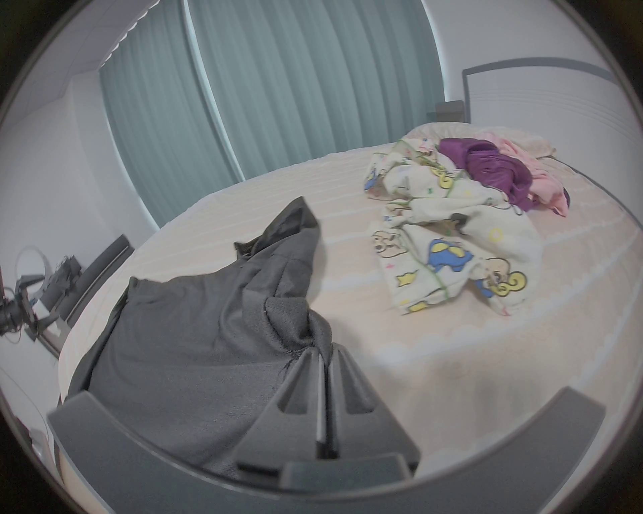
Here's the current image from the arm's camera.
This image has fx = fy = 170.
<question>From where this photo was taken, how far away is the point at [281, 352]?
(1) 13.5 inches
(2) 4.5 inches
(3) 7.8 inches</question>
<answer>2</answer>
<question>Estimate the true distance between the point at [188, 314] and the point at [330, 256].
(1) 15.0 inches
(2) 7.5 inches
(3) 3.8 inches</question>
<answer>2</answer>
<question>what depth is the point at [188, 314] at
(1) 6.9 inches
(2) 3.9 inches</question>
<answer>1</answer>
<question>Guess how far the point at [330, 256] is from the lens.
(1) 8.1 inches
(2) 4.8 inches
(3) 2.9 inches
(4) 13.6 inches</question>
<answer>1</answer>
<question>Give the depth of the point at [248, 283] relative to the camera.
(1) 7.0 inches
(2) 4.1 inches</question>
<answer>1</answer>
